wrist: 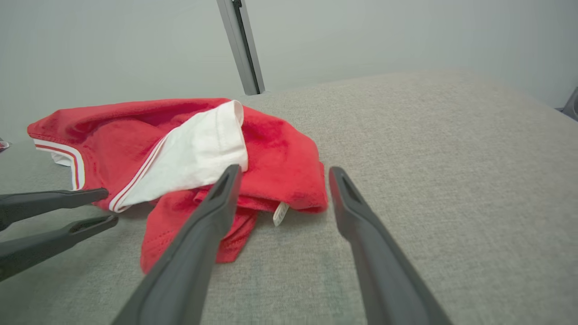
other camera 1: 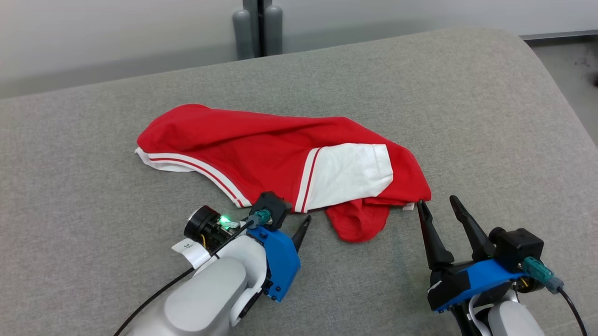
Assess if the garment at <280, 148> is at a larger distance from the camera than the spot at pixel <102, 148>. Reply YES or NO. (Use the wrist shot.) NO
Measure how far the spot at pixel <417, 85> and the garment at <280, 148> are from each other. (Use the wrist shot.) 260 millimeters
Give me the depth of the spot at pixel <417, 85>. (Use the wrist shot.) 324 millimeters
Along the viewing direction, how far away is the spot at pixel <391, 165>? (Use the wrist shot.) 202 millimeters
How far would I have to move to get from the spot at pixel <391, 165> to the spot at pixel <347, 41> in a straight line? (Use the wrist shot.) 509 millimeters
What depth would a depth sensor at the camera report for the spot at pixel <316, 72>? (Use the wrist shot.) 646 millimeters
